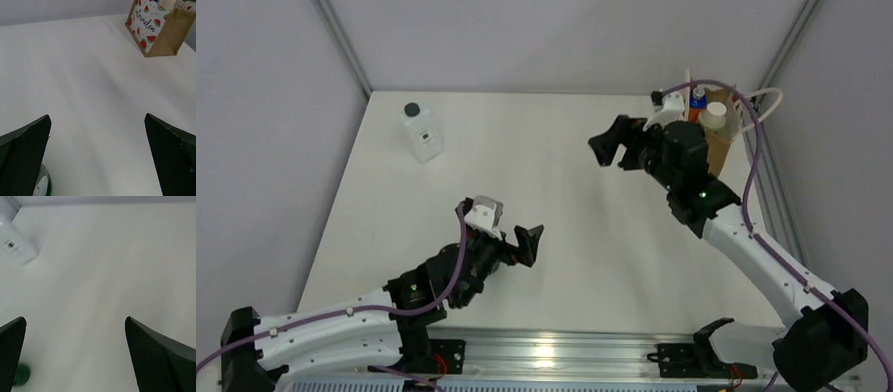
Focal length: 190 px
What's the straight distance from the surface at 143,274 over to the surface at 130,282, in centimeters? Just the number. 3.2
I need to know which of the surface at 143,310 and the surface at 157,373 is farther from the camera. surface at 143,310
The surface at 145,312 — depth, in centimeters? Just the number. 39.4
